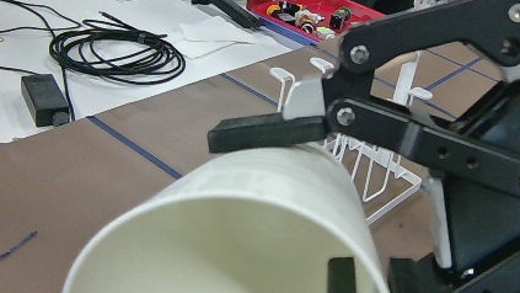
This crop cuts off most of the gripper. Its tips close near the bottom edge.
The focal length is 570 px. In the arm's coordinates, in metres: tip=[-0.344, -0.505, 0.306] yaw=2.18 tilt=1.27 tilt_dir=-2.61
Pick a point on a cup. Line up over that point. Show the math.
Cup: at (219, 260)
Where the gripper would land: (380, 292)
Offset right in the picture ≈ -0.048 m
Offset up in the picture ≈ 0.041 m
Picture right, in the arm's axes = (cos(yaw), sin(yaw)) = (cos(2.18), sin(2.18)) = (-0.572, 0.820)
Picture up, in the arm's axes = (-sin(yaw), cos(yaw)) = (-0.820, -0.572)
Move = offset right × picture right + offset up × picture up = -0.048 × (-0.572, 0.820) + 0.041 × (-0.820, -0.572) = (-0.006, -0.063) m
Target = tip + move = (-0.344, -0.505) + (-0.006, -0.063) = (-0.350, -0.568) m
Length of the move = √((-0.006)² + (-0.063)²) = 0.063 m
Lined up to begin with (within 0.02 m)? 0.063 ≥ 0.02, so no
